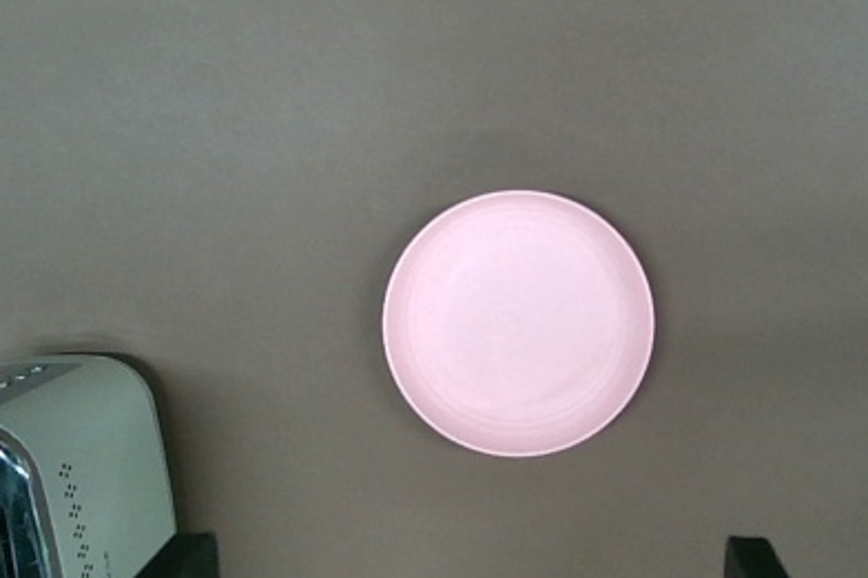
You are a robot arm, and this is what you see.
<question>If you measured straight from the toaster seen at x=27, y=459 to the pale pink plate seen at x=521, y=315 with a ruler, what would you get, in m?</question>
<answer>Straight-line distance, the toaster seen at x=27, y=459 to the pale pink plate seen at x=521, y=315: 0.333 metres.</answer>
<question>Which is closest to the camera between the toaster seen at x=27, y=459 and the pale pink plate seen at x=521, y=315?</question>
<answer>Looking at the toaster seen at x=27, y=459 and the pale pink plate seen at x=521, y=315, the camera sits closer to the toaster.</answer>
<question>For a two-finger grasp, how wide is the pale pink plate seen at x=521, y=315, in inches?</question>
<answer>The breadth of the pale pink plate seen at x=521, y=315 is about 7.9 inches.</answer>
